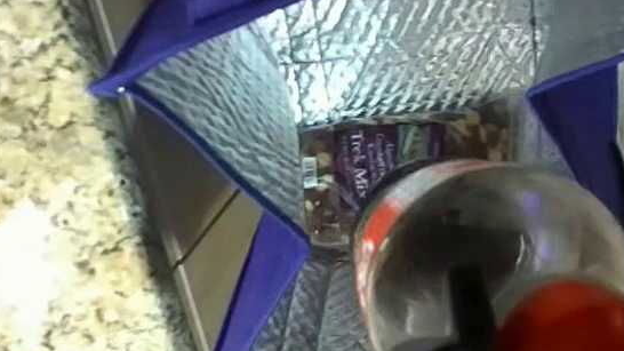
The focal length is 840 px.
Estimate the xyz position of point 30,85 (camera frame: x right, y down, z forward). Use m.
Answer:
(-0.182, -0.058, 0.585)

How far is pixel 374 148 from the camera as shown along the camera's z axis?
0.72 m

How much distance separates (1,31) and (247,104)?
196 millimetres

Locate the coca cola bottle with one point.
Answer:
(448, 255)

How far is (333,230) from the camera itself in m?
0.71

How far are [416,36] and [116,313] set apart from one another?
0.34 metres

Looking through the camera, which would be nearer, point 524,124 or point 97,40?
point 97,40

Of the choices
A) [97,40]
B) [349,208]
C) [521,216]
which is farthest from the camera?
[349,208]

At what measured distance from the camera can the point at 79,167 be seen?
0.60m

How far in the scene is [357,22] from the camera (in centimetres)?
74.4

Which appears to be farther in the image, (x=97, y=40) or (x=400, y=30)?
(x=400, y=30)

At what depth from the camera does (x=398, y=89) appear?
0.75m

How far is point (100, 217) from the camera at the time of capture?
605 millimetres

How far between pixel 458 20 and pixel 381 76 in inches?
3.27

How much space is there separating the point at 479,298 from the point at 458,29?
0.61 meters

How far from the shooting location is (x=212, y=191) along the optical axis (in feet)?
2.37

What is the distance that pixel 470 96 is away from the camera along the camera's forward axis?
73.7cm

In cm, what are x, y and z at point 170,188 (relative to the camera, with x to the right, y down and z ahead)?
(-10.3, 1.0, 64.3)

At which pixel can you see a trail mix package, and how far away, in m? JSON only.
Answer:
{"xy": [390, 153], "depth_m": 0.713}
